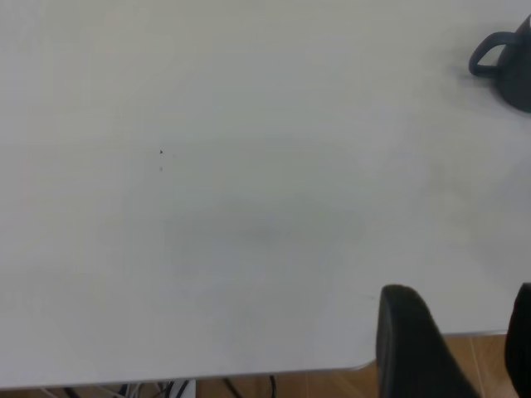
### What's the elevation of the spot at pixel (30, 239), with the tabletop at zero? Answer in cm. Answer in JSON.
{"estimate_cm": 0.0}

